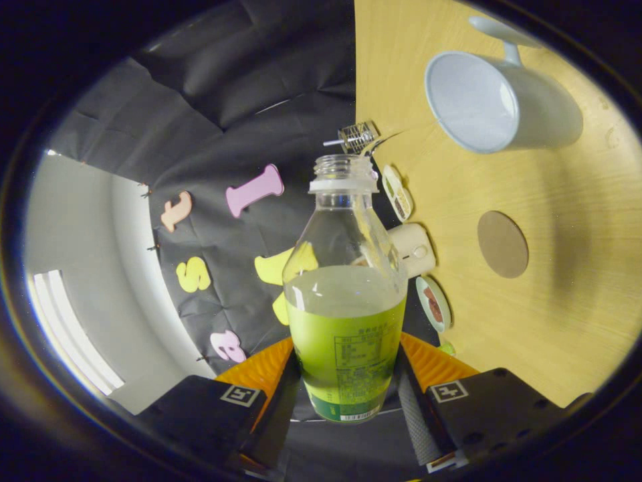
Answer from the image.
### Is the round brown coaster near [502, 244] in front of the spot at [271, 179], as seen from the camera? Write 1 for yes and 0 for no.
1

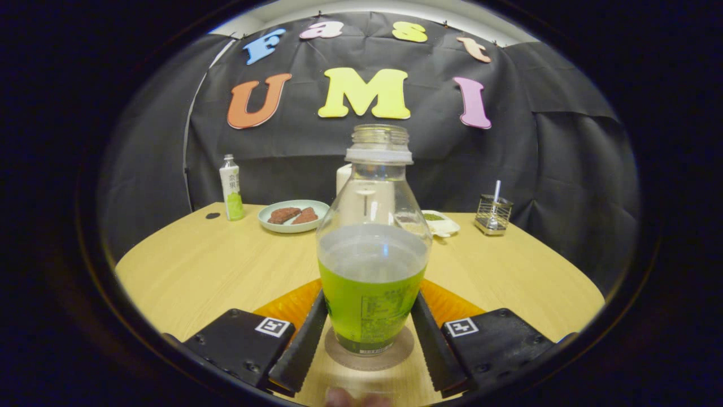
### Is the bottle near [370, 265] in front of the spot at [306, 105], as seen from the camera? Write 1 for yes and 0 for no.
1

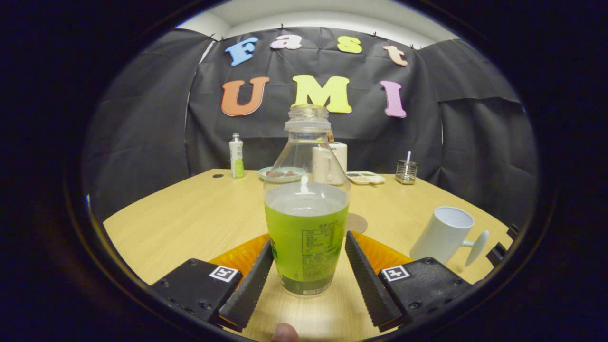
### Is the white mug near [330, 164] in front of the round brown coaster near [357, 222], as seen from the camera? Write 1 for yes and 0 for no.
1

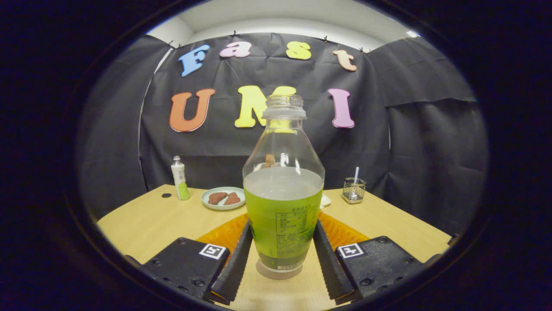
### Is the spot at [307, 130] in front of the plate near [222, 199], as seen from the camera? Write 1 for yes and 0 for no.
0

